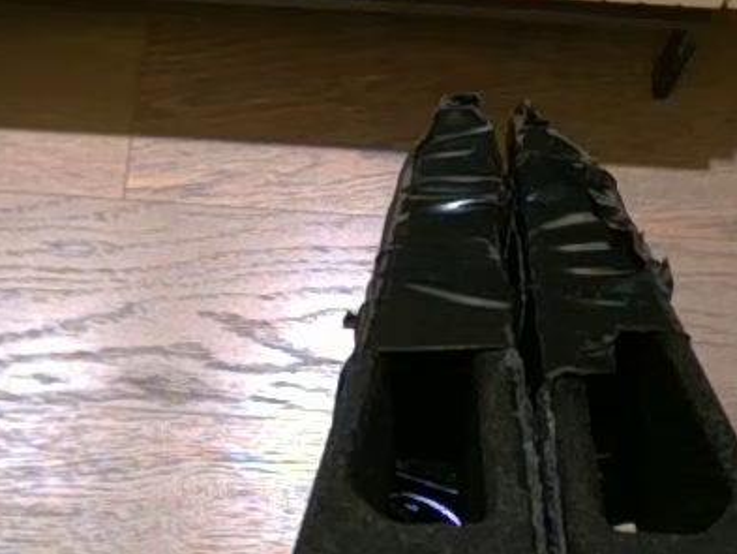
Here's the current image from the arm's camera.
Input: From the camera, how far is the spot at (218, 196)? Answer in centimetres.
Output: 74.9 centimetres
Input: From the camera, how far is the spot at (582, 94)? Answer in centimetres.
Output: 76.9 centimetres
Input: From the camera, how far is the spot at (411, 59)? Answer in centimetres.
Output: 77.4 centimetres
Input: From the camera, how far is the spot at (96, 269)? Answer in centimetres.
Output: 73.8 centimetres
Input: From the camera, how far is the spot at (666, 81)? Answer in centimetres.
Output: 75.5 centimetres
